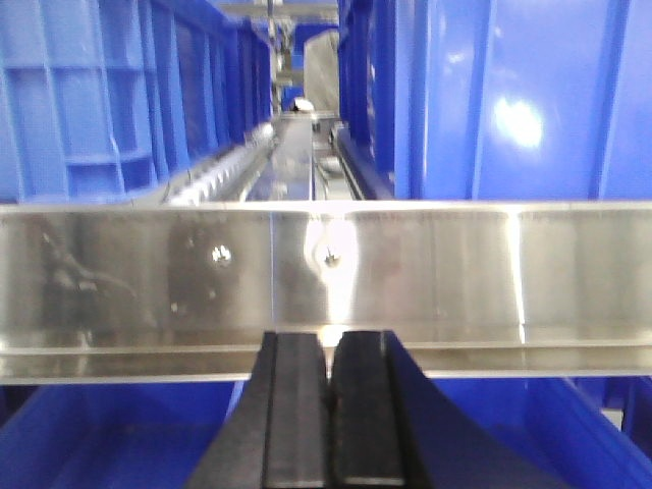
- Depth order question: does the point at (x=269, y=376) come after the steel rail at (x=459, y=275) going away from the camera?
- no
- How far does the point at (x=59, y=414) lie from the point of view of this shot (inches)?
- The depth is 33.3 in.
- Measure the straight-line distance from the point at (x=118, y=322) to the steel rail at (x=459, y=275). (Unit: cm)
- Straight line: 17.9 cm.
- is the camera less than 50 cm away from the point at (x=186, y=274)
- yes
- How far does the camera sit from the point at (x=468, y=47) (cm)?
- About 26.0 cm from the camera.
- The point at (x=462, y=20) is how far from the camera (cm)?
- Somewhere near 25.6 cm.
